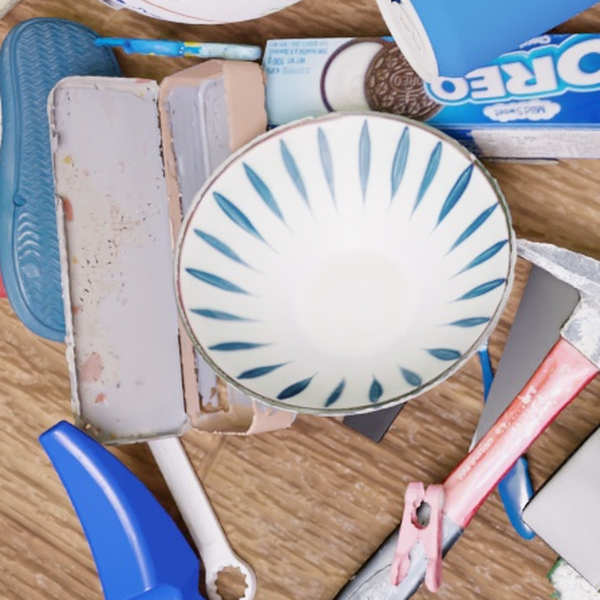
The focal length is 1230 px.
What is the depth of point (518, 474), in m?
0.685
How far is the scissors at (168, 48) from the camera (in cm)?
74.5
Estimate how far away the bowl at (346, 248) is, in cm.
65.7
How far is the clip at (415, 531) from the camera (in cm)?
65.4
